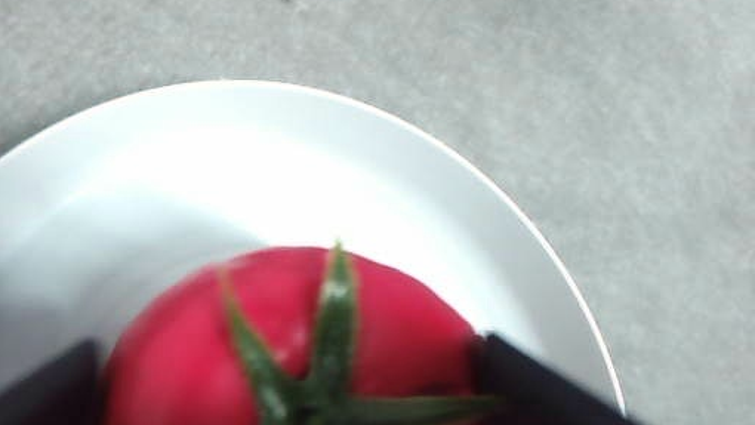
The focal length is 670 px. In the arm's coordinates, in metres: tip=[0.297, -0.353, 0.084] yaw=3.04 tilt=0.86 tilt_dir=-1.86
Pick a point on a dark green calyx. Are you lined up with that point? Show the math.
Dark green calyx: pixel (314, 413)
Going straight down, the gripper lands at: (298, 353)
Gap right in the picture ≈ -0.001 m
Gap up in the picture ≈ -0.013 m
Picture right, in the arm's axes = (cos(yaw), sin(yaw)) = (cos(3.04), sin(3.04)) = (-0.995, 0.101)
Picture up, in the arm's axes = (-sin(yaw), cos(yaw)) = (-0.101, -0.995)
Move = gap right · picture right + gap up · picture up = -0.001 · (-0.995, 0.101) + (-0.013) · (-0.101, -0.995) = (0.002, 0.013) m
Target = tip + move = (0.297, -0.353) + (0.002, 0.013) = (0.299, -0.340) m
Length of the move = √(0.002² + 0.013²) = 0.013 m
Lined up (within 0.02 m)? 0.013 < 0.02, so yes
